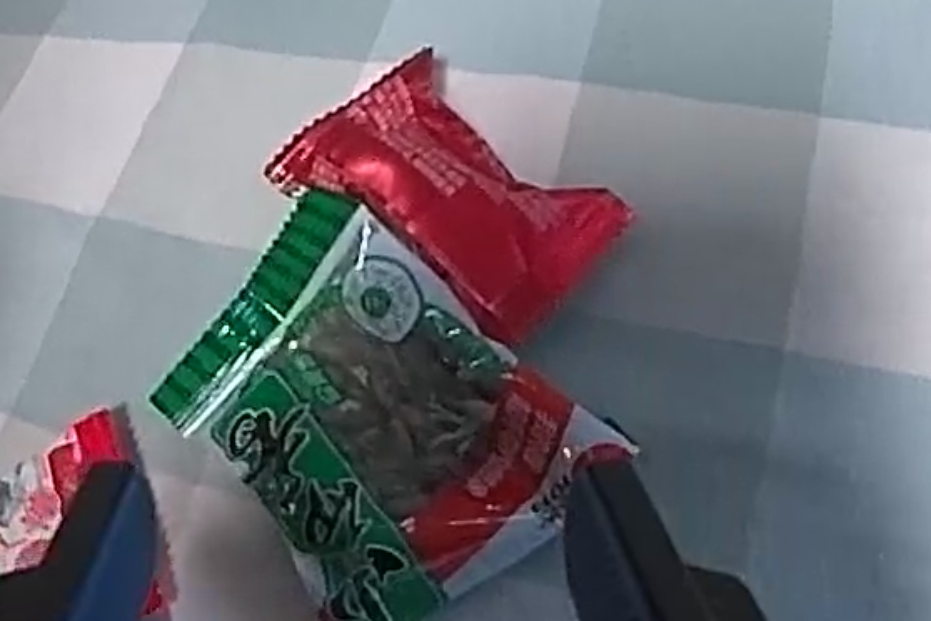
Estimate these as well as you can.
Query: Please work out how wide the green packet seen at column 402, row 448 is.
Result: 5.2 centimeters.
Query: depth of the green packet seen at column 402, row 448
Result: 18.1 centimeters.
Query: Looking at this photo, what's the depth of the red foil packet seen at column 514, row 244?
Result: 19.3 centimeters.
